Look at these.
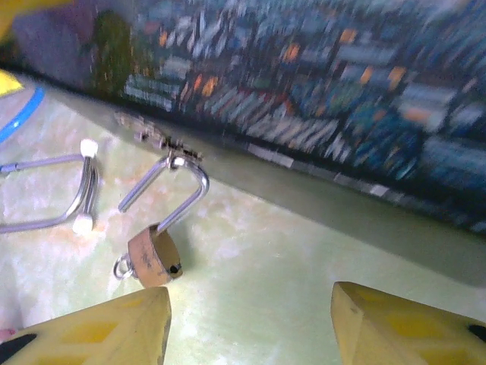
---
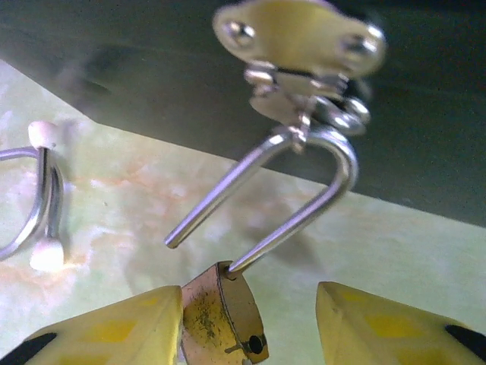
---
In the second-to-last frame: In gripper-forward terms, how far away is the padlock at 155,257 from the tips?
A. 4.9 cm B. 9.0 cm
A
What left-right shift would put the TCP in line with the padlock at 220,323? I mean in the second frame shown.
Left: 0.9 cm
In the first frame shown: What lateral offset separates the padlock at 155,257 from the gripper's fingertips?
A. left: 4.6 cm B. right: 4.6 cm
A
